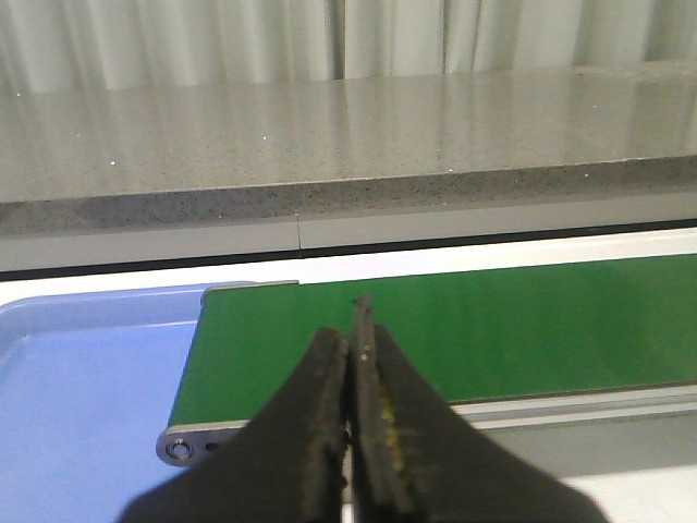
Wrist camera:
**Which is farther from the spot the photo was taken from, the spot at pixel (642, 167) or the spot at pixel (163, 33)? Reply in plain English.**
It would be the spot at pixel (163, 33).

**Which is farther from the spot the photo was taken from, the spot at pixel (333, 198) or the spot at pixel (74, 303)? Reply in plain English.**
It would be the spot at pixel (333, 198).

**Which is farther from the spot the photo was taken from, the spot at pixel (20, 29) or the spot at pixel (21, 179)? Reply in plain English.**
It would be the spot at pixel (20, 29).

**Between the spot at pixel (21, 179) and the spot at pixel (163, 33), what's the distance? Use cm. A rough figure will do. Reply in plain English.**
approx 58 centimetres

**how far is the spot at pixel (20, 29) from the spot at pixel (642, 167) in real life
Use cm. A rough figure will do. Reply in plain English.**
Best guess: 112 centimetres.

